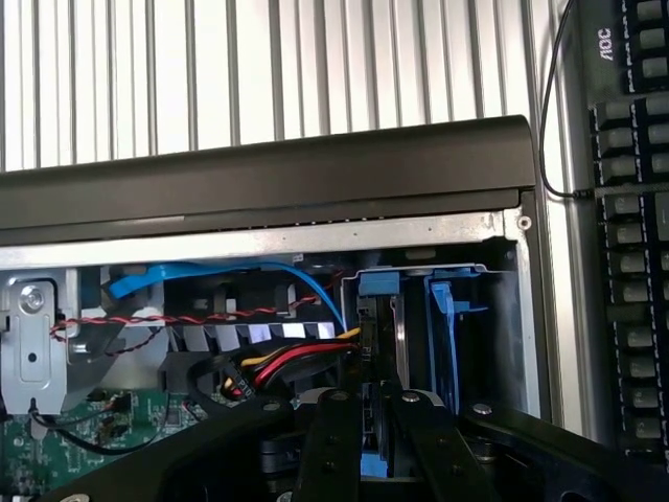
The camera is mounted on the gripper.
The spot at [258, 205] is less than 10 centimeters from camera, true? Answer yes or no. No.
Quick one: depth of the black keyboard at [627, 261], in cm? It's roughly 26.4 centimeters from the lens.
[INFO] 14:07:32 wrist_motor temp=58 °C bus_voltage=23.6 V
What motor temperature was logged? The logged wrist motor temperature was 58 °C.
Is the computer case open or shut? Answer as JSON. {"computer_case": "open"}
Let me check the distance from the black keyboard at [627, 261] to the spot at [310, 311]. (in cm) Looks like 20.8 centimeters.
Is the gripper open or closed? The gripper looks closed, or very nearly so.
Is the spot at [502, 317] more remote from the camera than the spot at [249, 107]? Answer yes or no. No.
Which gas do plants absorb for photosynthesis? Carbon dioxide
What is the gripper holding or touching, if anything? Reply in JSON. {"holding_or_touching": "a black part with blue ends inside the computer case"}
